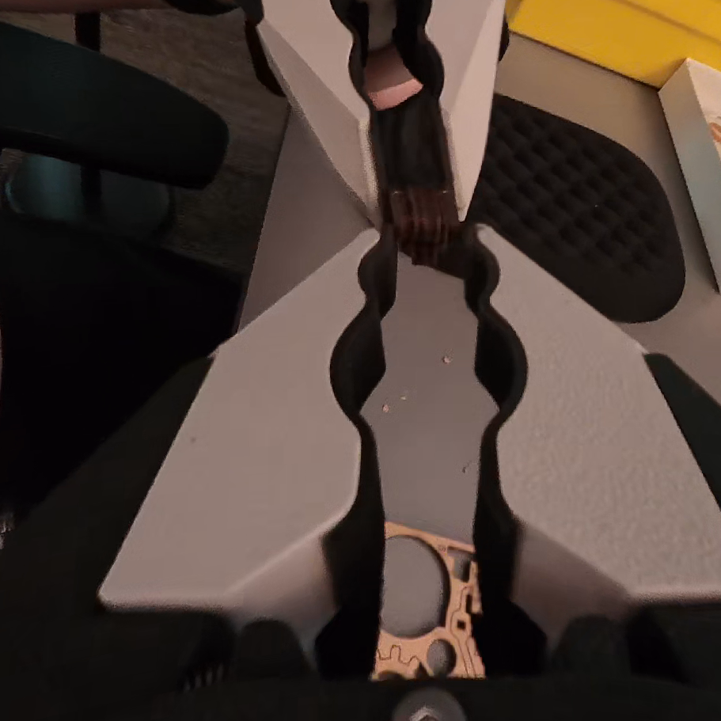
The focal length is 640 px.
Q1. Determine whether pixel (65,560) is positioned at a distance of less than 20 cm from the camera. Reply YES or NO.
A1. YES

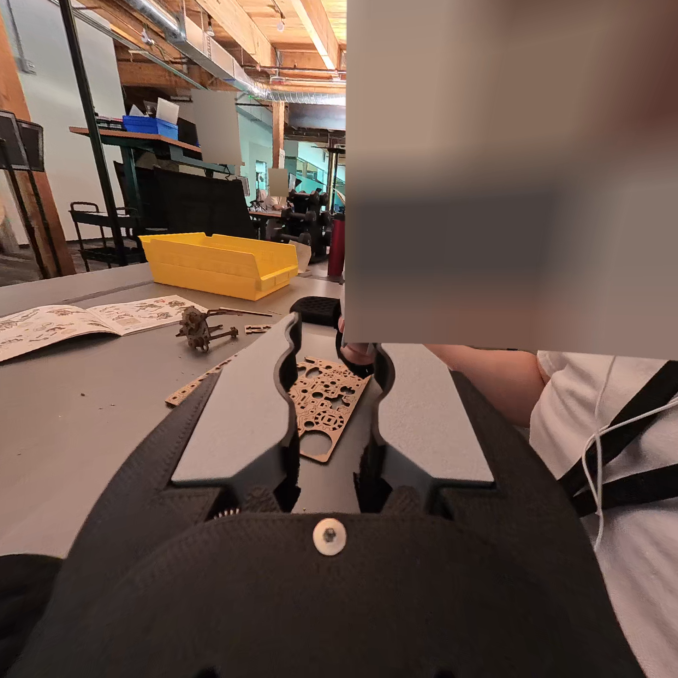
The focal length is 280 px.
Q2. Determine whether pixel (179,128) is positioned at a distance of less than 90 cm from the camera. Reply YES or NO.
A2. NO

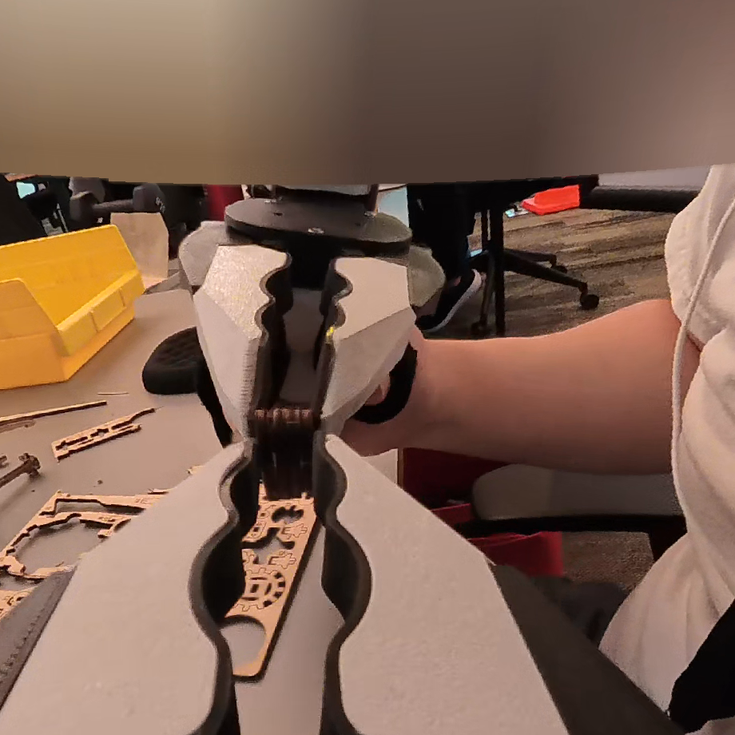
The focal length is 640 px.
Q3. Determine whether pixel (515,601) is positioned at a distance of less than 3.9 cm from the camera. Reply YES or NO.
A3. NO

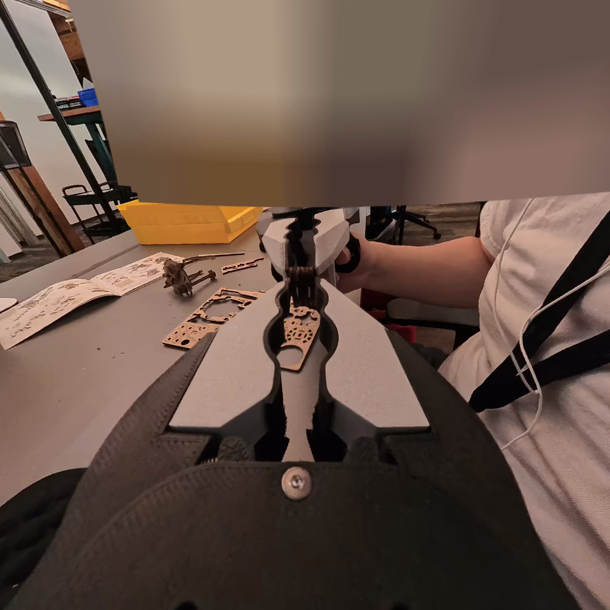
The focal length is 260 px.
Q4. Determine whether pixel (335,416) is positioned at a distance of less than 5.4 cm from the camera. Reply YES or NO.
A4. NO

